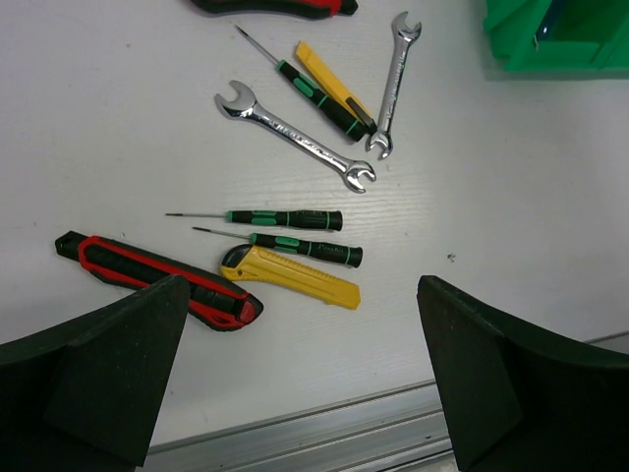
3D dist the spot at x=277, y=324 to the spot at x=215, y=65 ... 23 cm
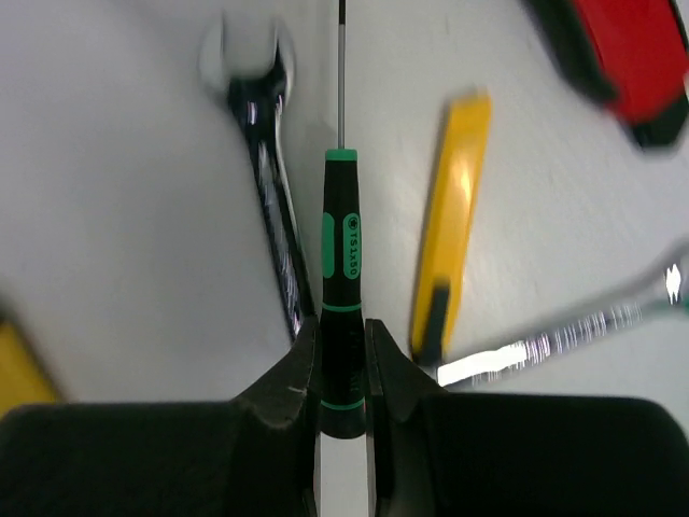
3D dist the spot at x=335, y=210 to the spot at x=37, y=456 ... 10 cm
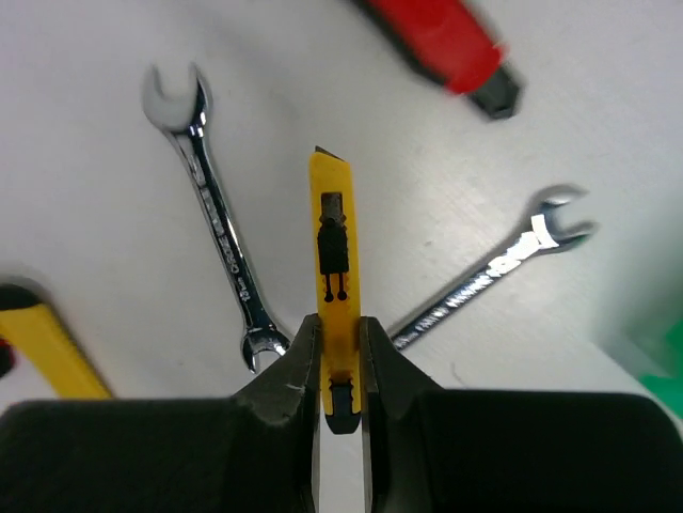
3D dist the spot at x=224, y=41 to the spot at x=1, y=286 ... 17 cm
